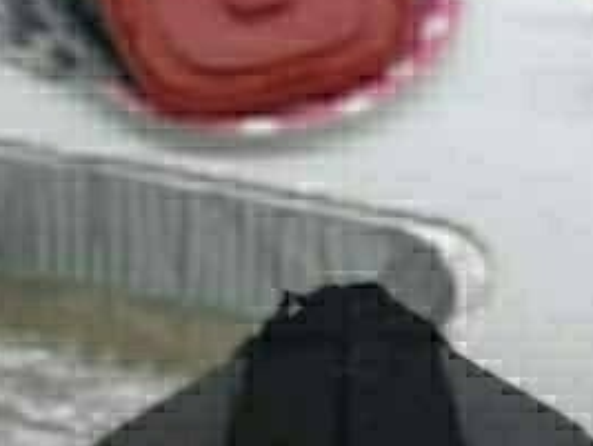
Is it the case that pixel [451, 87] is closer to the camera than pixel [101, 382]?

No

Is it the case that pixel [276, 43] is closer to the camera than pixel [56, 200]?

No

What depth would a depth sensor at the camera report for pixel [27, 307], in millimetres?

595 mm

What's the range from the camera to pixel [549, 285], in millimetres?

597 mm

How far does pixel [56, 200] sit from pixel [101, 382], in millimetres?

75 mm

